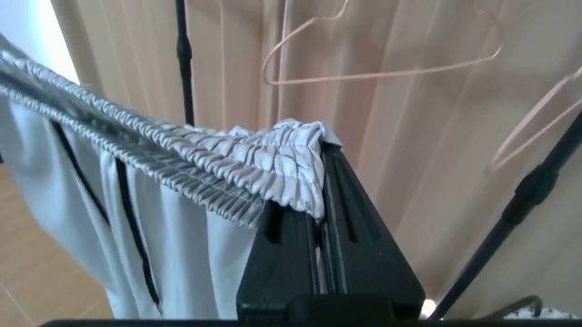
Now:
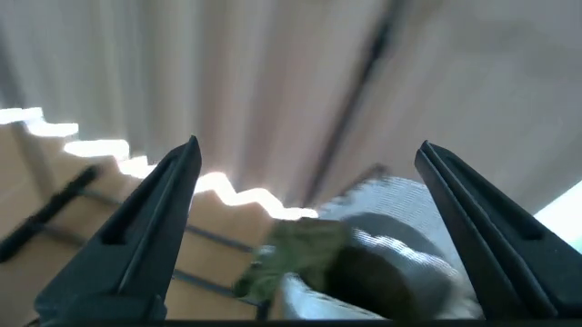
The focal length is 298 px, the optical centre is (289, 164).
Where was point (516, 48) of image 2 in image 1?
out of view
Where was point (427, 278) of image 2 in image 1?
out of view
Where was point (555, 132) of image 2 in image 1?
out of view
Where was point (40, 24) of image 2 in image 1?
[214, 123]
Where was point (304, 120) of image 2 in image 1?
[429, 214]
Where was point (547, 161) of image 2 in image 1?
out of view
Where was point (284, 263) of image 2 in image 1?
out of view
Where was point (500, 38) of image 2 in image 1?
out of view
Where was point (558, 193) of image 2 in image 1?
out of view
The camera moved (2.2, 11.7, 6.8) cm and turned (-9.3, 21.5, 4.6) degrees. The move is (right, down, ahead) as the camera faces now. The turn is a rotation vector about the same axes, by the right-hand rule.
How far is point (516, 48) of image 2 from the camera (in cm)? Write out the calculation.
Same point in image 1: out of view, so can't triangulate
Depth by eye ≈ 74.1 cm
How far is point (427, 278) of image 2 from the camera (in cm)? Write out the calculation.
Same point in image 1: out of view, so can't triangulate
Depth by eye ≈ 83.1 cm
